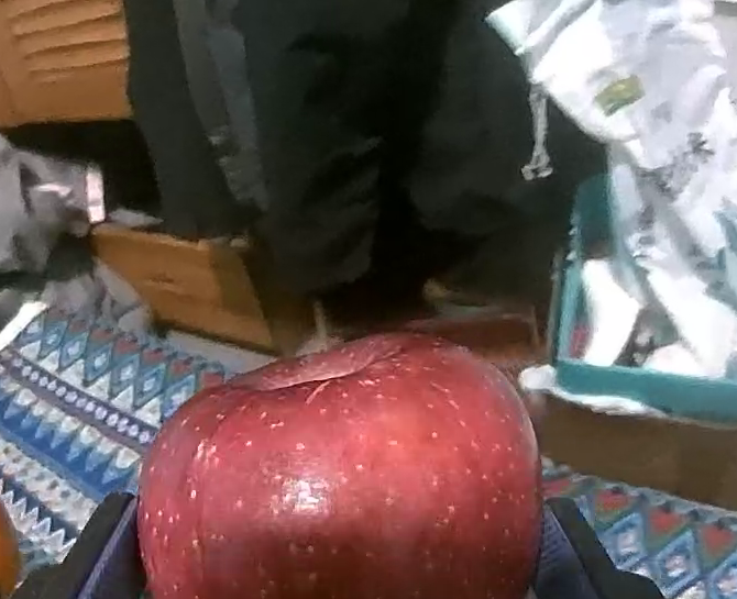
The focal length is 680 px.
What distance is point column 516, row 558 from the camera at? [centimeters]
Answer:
9 cm.
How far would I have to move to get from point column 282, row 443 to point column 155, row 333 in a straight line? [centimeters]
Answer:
111 cm.
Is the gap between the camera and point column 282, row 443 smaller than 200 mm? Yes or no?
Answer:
Yes.
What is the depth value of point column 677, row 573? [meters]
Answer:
0.34 m.
